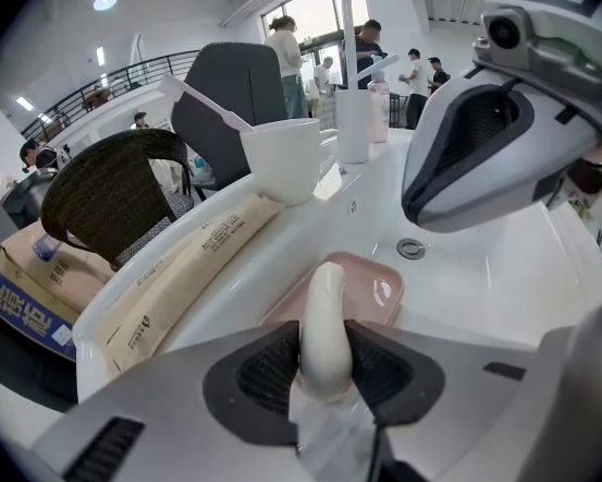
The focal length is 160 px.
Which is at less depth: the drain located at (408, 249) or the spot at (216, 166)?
The drain located at (408, 249) is closest.

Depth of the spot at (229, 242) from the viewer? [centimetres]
11.8 cm.

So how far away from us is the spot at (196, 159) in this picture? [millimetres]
Looks like 450 mm.

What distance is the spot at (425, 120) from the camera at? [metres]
Somewhere near 0.069 m.

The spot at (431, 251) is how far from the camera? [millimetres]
Looks like 277 mm.

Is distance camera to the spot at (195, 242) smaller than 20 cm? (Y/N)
Y

